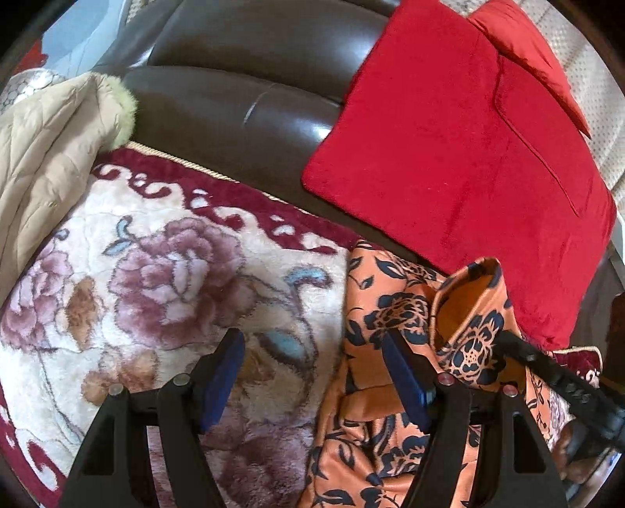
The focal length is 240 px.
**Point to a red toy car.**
No red toy car in this image

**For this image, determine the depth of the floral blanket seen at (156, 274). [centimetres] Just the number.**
18.1

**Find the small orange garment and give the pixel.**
(391, 304)

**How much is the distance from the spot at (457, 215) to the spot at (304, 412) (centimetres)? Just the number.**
34.5

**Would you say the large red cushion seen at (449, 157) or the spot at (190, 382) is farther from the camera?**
large red cushion seen at (449, 157)

